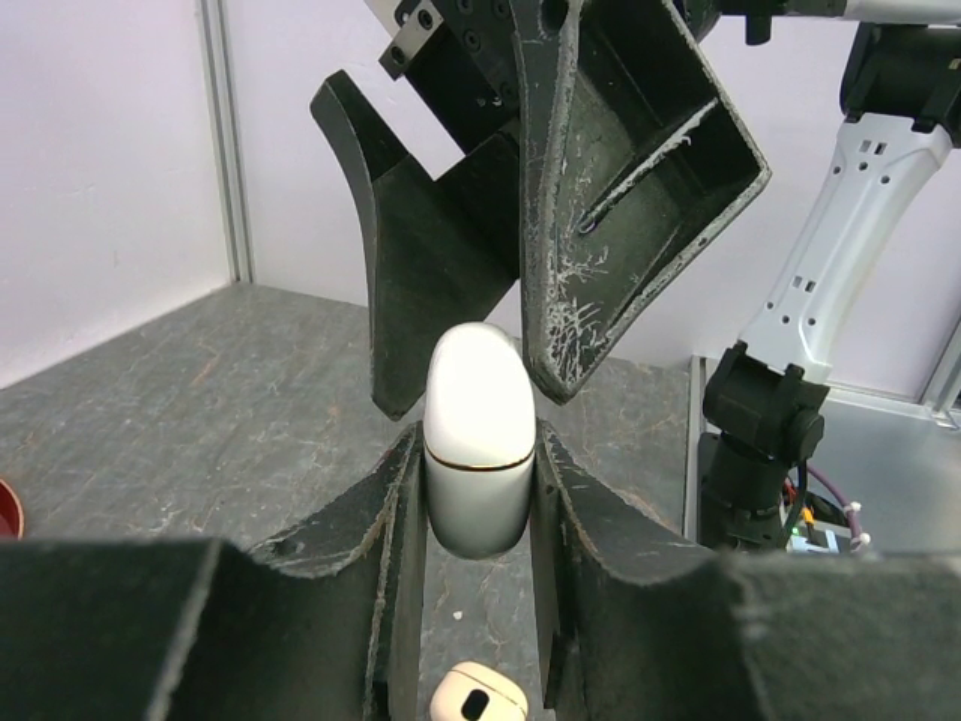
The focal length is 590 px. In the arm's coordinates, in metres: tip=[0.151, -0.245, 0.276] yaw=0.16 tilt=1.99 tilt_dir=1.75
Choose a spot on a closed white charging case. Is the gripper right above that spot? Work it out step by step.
Closed white charging case: at (478, 443)
Where the gripper would land: (482, 436)
Error right in the picture ≈ -0.001 m
Error up in the picture ≈ -0.033 m
Picture right, in the arm's axes = (cos(yaw), sin(yaw)) = (cos(0.16), sin(0.16)) = (0.987, 0.159)
Picture up, in the arm's axes = (-sin(yaw), cos(yaw)) = (-0.159, 0.987)
Move = error right · picture right + error up · picture up = -0.001 · (0.987, 0.159) + (-0.033) · (-0.159, 0.987) = (0.004, -0.033) m
Goal = tip + move = (0.151, -0.245) + (0.004, -0.033) = (0.155, -0.278) m
Distance to move = √(0.004² + (-0.033)²) = 0.033 m
Lined up (within 0.02 m)? 0.033 ≥ 0.02, so no
